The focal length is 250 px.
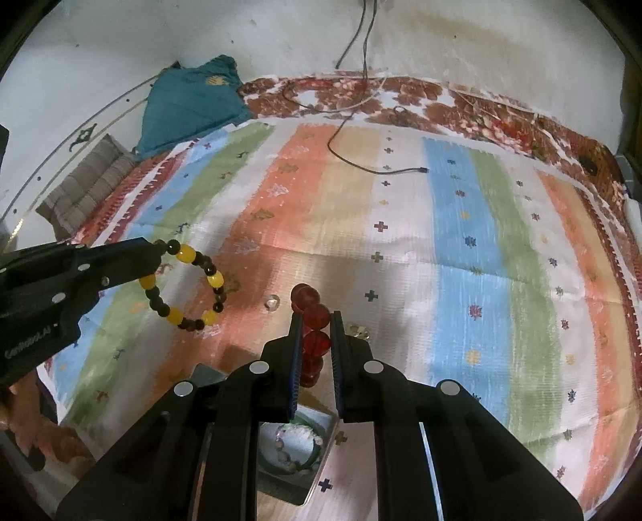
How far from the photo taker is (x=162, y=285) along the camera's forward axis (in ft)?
1.075

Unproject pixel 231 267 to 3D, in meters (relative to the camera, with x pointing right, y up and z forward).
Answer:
(-0.125, -0.008, 0.335)

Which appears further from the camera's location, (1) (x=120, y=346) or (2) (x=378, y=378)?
(1) (x=120, y=346)

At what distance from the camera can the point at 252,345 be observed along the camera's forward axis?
0.269 meters

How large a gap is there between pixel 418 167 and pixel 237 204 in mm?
354

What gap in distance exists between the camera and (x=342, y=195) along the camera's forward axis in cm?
40.5

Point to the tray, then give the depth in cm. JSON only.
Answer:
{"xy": [317, 467], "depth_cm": 18.1}

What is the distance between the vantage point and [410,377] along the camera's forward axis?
0.231 m

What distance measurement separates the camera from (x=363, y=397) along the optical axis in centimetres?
6.8

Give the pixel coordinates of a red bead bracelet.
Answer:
(315, 336)

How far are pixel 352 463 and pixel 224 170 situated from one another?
0.561 metres

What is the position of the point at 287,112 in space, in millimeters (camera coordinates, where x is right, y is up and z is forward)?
(-100, 454, 646)

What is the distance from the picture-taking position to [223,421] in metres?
0.053

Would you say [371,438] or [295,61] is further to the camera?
[295,61]

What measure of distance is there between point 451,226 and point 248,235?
0.317 meters

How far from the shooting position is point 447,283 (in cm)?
28.8

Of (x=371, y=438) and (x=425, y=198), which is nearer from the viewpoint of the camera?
(x=371, y=438)

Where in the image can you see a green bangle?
(299,448)

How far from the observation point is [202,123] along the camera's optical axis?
61.5 cm

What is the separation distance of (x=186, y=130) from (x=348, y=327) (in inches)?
29.32
